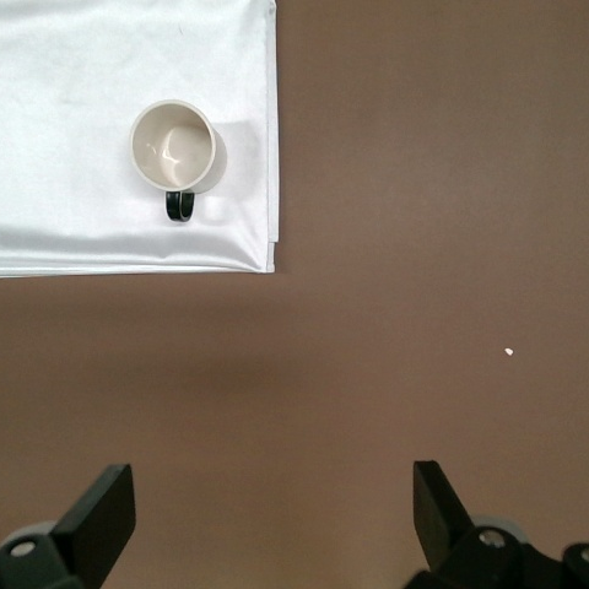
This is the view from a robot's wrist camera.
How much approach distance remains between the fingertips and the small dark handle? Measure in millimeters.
404
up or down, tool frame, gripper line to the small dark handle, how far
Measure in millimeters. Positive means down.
-124
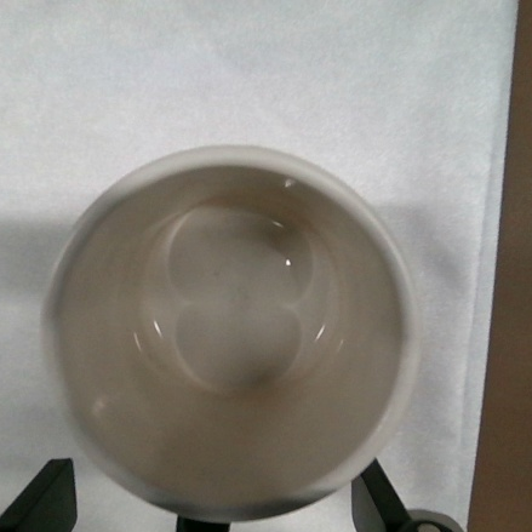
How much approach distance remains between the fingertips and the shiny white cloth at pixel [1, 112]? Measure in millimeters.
46
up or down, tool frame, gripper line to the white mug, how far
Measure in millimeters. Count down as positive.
-38
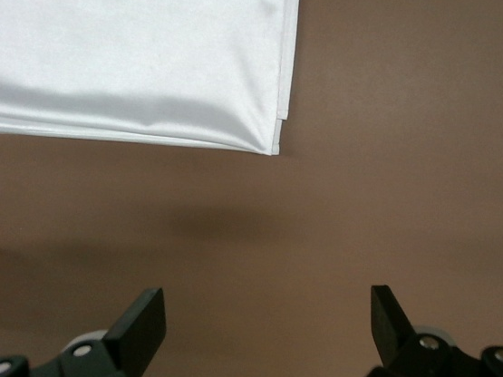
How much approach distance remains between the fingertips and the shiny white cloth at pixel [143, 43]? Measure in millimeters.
217
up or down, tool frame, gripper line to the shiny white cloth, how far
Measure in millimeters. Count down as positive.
-160
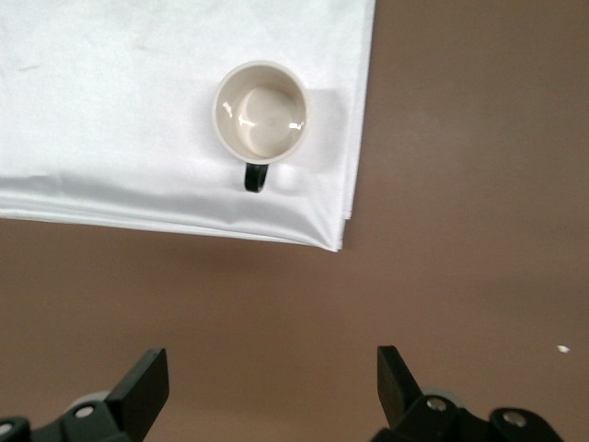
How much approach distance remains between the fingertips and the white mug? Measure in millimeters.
276
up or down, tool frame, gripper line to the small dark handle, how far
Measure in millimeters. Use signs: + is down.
-87
